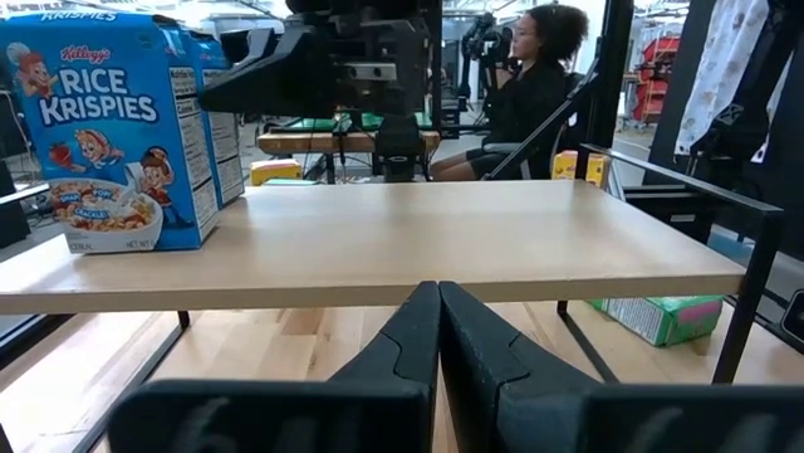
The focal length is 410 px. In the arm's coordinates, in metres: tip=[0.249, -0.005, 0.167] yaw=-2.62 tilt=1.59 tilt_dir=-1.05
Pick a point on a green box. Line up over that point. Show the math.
Green box: at (668, 320)
Spot straight below the gripper: (442, 412)
Error right in the picture ≈ 0.221 m
Error up in the picture ≈ 0.220 m
Picture right, in the arm's axes = (cos(yaw), sin(yaw)) = (cos(-2.62), sin(-2.62)) = (-0.867, -0.498)
Picture up, in the arm's axes = (-sin(yaw), cos(yaw)) = (0.498, -0.867)
Move = error right × picture right + error up × picture up = 0.221 × (-0.867, -0.498) + 0.220 × (0.498, -0.867) = (-0.082, -0.301) m
Goal = tip + move = (0.249, -0.005) + (-0.082, -0.301) = (0.167, -0.306) m
Distance to move = √((-0.082)² + (-0.301)²) = 0.312 m
Lined up before moving (within 0.02 m)? 0.312 ≥ 0.02, so no
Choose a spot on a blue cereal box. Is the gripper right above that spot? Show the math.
Blue cereal box: at (98, 63)
Spot straight below the gripper: (442, 412)
Error right in the picture ≈ -0.162 m
Error up in the picture ≈ 0.119 m
Picture right, in the arm's axes = (cos(yaw), sin(yaw)) = (cos(-2.62), sin(-2.62)) = (-0.867, -0.498)
Picture up, in the arm's axes = (-sin(yaw), cos(yaw)) = (0.498, -0.867)
Move = error right × picture right + error up × picture up = -0.162 × (-0.867, -0.498) + 0.119 × (0.498, -0.867) = (0.200, -0.022) m
Goal = tip + move = (0.249, -0.005) + (0.200, -0.022) = (0.449, -0.027) m
Distance to move = √(0.200² + (-0.022)²) = 0.201 m
Lined up (within 0.02 m)? 0.201 ≥ 0.02, so no
